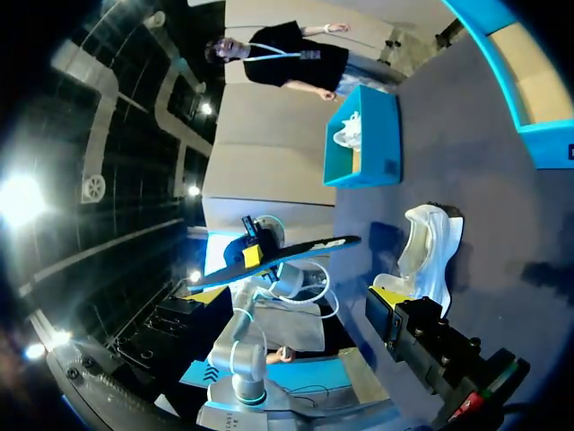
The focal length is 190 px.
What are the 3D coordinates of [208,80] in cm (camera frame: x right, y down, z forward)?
(-276.3, -423.5, 402.6)

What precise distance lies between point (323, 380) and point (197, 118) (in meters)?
6.847

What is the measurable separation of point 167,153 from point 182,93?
1.758 meters

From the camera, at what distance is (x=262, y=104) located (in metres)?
1.924

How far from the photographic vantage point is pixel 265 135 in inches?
79.01

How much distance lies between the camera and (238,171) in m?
1.931

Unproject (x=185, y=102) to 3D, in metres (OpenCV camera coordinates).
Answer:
(-3.238, -3.324, 3.820)

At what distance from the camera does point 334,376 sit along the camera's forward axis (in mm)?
1949

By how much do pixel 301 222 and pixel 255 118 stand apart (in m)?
1.352

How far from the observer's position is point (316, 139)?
2.072 meters

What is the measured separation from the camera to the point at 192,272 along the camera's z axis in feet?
18.739

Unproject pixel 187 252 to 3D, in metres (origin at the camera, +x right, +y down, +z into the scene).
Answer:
(-3.896, 1.110, 5.676)

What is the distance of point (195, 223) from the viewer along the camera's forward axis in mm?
5944

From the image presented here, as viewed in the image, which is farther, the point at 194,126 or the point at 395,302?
the point at 194,126

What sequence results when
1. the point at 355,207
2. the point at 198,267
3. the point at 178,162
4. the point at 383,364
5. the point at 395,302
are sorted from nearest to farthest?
1. the point at 395,302
2. the point at 383,364
3. the point at 355,207
4. the point at 178,162
5. the point at 198,267

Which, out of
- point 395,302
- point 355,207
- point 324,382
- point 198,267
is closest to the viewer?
point 395,302

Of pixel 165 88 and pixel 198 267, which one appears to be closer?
pixel 165 88

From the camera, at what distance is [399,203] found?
50.0 cm

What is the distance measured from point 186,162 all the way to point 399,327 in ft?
20.720

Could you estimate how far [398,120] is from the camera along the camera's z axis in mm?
475

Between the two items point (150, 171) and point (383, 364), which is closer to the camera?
point (383, 364)

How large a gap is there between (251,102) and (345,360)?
12.139 feet

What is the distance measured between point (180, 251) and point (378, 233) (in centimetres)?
649.1
